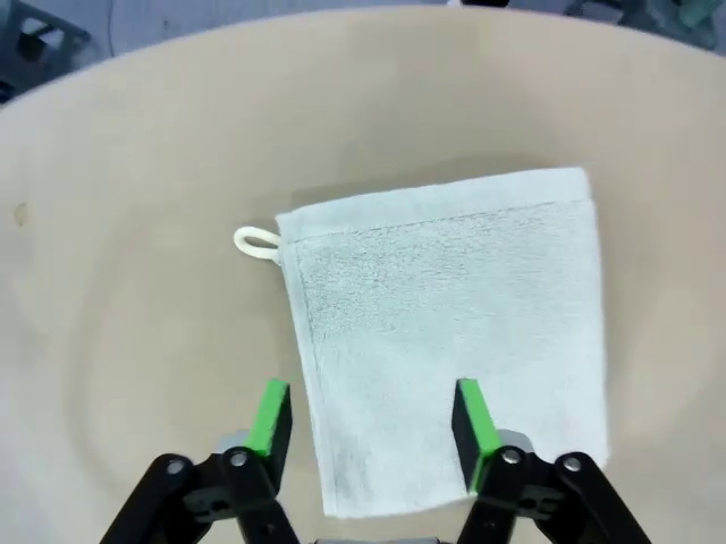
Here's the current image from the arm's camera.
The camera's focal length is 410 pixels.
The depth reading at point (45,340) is 247 mm.
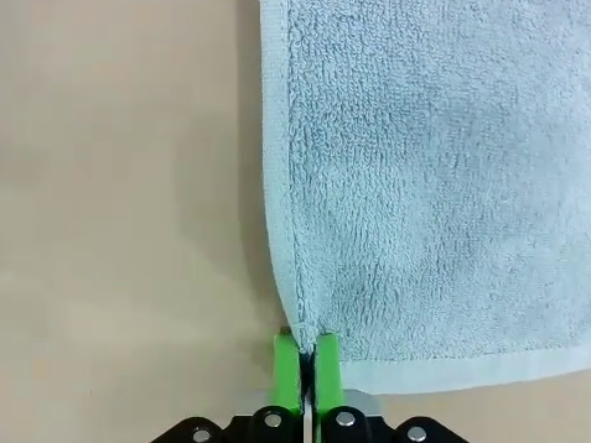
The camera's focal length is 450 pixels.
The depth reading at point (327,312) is 143 mm.
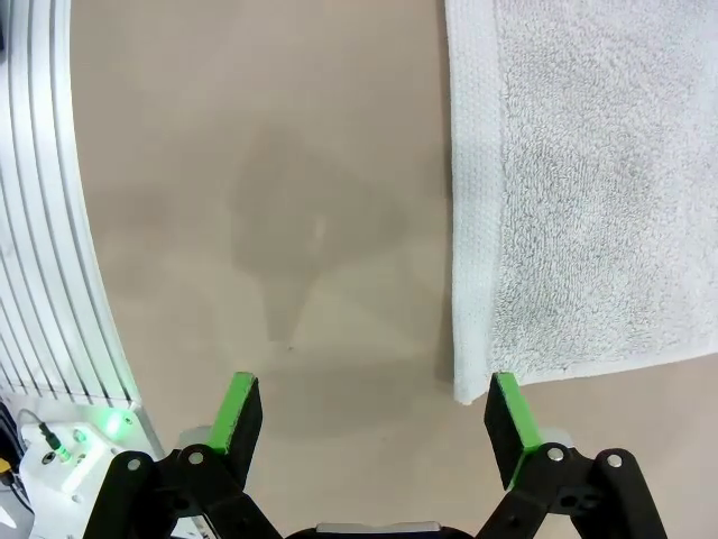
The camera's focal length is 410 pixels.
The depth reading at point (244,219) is 143 mm.
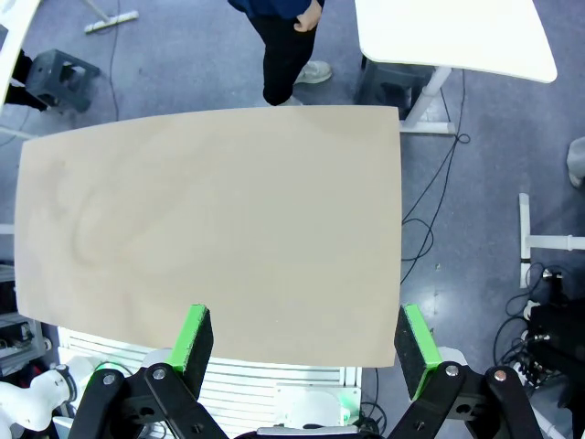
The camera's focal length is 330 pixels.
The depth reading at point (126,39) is 1799 mm.
